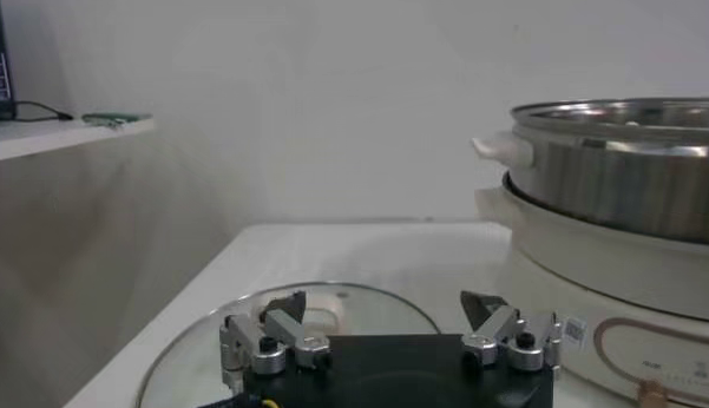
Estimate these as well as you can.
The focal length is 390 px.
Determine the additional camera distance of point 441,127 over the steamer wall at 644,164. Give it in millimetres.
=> 412
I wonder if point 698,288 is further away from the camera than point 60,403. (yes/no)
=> No.
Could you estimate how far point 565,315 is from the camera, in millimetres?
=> 313
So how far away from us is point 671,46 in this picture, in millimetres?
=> 575
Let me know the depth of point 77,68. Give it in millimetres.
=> 698
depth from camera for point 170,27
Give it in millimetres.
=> 658
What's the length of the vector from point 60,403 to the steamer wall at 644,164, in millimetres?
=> 1282
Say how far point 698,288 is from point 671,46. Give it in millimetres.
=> 512
